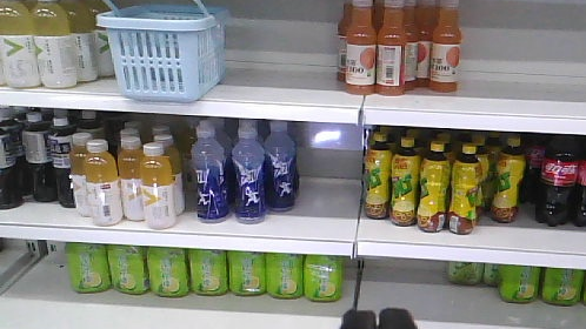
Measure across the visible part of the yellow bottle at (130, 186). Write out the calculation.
Actual span: about 19.0 cm
Opposite edges: (129, 135), (132, 219)
Span in the image = sqrt((132 - 129)^2 + (219 - 135)^2) = 84 px
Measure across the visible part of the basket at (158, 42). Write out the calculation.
Actual span: about 24.1 cm
Opposite edges: (110, 41), (224, 45)
Span in the image = sqrt((224 - 110)^2 + (45 - 41)^2) = 114 px
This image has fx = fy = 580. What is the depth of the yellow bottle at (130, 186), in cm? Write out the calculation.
Depth = focal length * actual span / span in the image = 580 * 19.0 / 84 = 131.2 cm
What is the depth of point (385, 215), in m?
1.218
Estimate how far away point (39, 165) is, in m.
1.364
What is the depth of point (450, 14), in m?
1.091
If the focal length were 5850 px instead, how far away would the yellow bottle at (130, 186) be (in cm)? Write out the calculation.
Depth = focal length * actual span / span in the image = 5850 * 19.0 / 84 = 1323.2 cm
